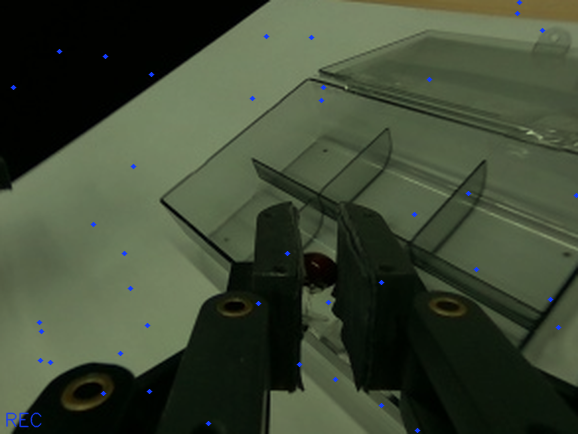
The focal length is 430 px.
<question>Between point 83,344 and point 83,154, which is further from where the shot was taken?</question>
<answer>point 83,154</answer>
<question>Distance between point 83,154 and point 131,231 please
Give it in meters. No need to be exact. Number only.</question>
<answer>0.14</answer>
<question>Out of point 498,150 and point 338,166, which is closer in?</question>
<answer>point 498,150</answer>
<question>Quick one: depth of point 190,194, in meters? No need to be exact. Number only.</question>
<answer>0.24</answer>
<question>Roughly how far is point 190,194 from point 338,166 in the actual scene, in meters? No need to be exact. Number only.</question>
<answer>0.09</answer>
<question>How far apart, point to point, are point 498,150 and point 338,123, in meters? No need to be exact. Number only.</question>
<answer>0.11</answer>
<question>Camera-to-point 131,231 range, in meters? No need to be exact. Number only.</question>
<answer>0.30</answer>
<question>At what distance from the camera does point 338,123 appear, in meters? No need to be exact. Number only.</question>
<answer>0.28</answer>
